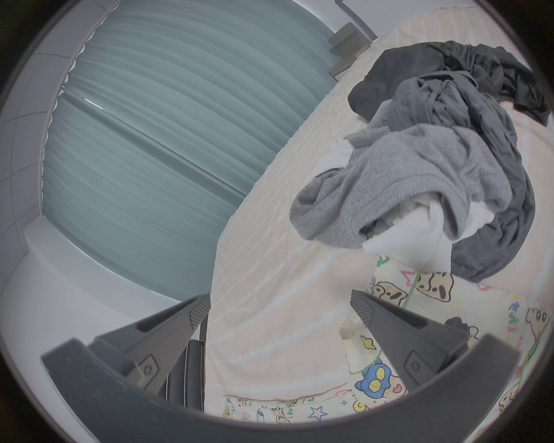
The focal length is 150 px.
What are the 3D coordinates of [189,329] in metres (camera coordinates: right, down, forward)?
(-0.047, 0.058, 0.062)

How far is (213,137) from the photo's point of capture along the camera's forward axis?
0.951 m

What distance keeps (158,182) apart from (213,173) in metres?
0.474

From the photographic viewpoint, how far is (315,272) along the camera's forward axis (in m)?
0.245

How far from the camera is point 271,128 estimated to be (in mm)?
1021

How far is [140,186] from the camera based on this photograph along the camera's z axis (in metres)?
0.951

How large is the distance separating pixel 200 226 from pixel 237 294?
1008 mm

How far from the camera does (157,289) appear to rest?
1.422m

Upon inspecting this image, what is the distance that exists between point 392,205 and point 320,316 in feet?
0.599

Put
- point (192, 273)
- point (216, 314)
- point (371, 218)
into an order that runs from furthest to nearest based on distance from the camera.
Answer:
point (192, 273)
point (216, 314)
point (371, 218)

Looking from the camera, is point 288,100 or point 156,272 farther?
point 156,272

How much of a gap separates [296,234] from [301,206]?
0.123m

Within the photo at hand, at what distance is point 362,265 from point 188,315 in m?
0.205

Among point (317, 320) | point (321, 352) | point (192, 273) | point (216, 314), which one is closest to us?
point (321, 352)

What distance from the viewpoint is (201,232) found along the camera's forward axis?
1.277 metres

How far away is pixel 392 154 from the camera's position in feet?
0.343

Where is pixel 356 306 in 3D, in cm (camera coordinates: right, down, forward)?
(5.3, 5.6, 8.3)

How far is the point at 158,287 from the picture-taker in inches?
55.77

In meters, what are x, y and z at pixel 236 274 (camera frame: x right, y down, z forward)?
(-0.147, 0.192, 0.514)

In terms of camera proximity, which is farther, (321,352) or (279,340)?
(279,340)

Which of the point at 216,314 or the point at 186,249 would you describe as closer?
the point at 216,314

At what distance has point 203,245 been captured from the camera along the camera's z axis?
4.420 ft

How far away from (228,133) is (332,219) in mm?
1084
